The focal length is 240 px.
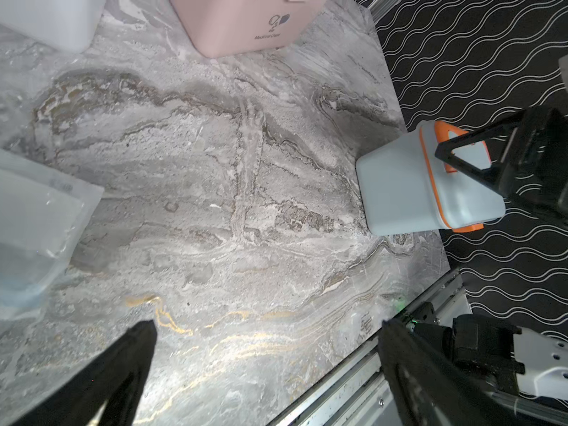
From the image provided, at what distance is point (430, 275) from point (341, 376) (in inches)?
13.43

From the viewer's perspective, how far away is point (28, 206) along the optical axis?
18.4 centimetres

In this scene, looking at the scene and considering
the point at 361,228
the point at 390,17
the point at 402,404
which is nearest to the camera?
the point at 402,404

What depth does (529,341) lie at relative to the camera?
1.111 ft

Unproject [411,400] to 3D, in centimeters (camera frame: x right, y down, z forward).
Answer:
(4.3, 5.9, 8.6)

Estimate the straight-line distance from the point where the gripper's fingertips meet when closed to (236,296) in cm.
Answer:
19.7

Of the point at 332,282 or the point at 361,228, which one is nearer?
the point at 332,282

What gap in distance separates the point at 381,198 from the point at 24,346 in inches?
18.47

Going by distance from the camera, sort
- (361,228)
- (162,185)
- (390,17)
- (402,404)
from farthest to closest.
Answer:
(390,17)
(361,228)
(162,185)
(402,404)

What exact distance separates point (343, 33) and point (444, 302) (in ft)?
2.097

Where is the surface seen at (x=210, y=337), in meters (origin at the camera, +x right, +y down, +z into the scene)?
(-0.080, 0.125, 0.257)

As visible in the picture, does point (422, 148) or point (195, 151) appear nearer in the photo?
point (195, 151)

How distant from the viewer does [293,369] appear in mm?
311

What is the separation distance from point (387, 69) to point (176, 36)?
1.949ft

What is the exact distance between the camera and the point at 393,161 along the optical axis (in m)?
0.414

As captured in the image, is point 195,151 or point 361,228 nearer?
point 195,151

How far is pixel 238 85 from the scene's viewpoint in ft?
1.130

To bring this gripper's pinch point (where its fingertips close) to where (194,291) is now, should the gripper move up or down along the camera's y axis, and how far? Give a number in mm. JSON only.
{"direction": "down", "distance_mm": 32}

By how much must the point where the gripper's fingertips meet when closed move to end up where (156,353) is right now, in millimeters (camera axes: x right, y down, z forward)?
(-116, 79, 128)

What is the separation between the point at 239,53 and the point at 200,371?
1.317 ft

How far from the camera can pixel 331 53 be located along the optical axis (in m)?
0.516

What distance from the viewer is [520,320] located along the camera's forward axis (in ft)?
1.910

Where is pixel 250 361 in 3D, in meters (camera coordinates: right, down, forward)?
(-0.040, 0.159, 0.279)

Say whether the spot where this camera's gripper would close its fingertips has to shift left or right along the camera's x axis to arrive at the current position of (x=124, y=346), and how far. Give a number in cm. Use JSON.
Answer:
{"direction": "left", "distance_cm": 4.8}

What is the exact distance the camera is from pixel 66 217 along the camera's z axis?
7.81 inches

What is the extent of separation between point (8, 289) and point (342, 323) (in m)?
0.375

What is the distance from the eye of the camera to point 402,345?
87mm
